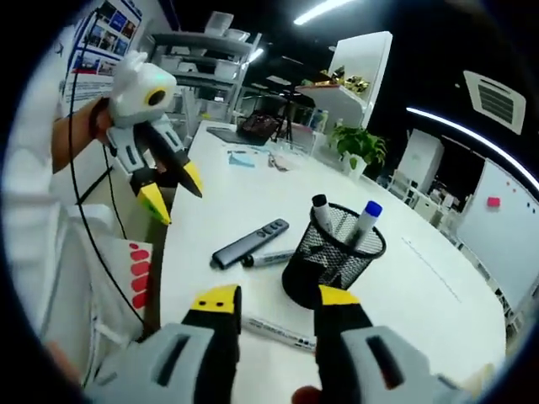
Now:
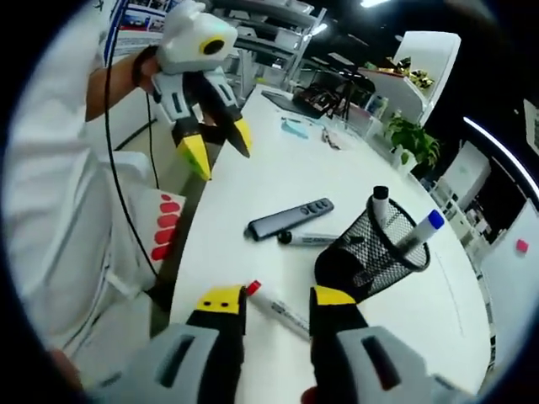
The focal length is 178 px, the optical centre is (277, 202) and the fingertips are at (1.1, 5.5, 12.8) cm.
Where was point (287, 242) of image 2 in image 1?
[251, 265]
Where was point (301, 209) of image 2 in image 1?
[257, 233]
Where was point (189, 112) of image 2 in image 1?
[142, 163]
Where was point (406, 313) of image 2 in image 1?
[389, 299]
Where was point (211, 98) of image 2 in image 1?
[160, 146]
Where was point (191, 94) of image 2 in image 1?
[142, 143]
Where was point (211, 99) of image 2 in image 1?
[160, 146]
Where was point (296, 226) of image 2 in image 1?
[256, 249]
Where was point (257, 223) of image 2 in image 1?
[220, 253]
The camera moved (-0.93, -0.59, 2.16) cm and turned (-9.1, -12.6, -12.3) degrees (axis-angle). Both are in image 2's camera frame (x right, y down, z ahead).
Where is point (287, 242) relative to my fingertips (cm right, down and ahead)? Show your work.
Same point in image 1: (251, 265)
Lens distortion: too large to triangulate
Depth ≈ 19.5 cm
Right of the camera = (x - centre x) · depth / focal length = (287 - 277) · 19.5 / 178 = 1.1 cm
Down from the camera = (y - centre y) · depth / focal length = (242 - 202) · 19.5 / 178 = 4.4 cm
Offset = (right, down, depth) - fingertips = (1.1, 4.4, 19.5) - (1.1, 5.5, 12.8) = (0.0, -1.1, 6.7) cm
If I closed now, would that point be between the fingertips? no
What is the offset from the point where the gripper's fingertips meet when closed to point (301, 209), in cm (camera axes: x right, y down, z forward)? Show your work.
Same point in image 1: (257, 233)
Lens distortion: small
With the camera's turn undone = (257, 233) rotated by (9.1, 12.6, 12.3) degrees = (293, 204)
Shift in x = 293 - 301 = -8 px, too small to triangulate
Depth ≈ 23.7 cm
Right of the camera = (x - centre x) · depth / focal length = (301 - 277) · 23.7 / 178 = 3.2 cm
Down from the camera = (y - centre y) · depth / focal length = (209 - 202) · 23.7 / 178 = 0.9 cm
Offset = (right, down, depth) - fingertips = (3.2, 0.9, 23.7) - (1.1, 5.5, 12.8) = (2.1, -4.6, 10.9) cm
If I closed now, would that point be between the fingertips? no
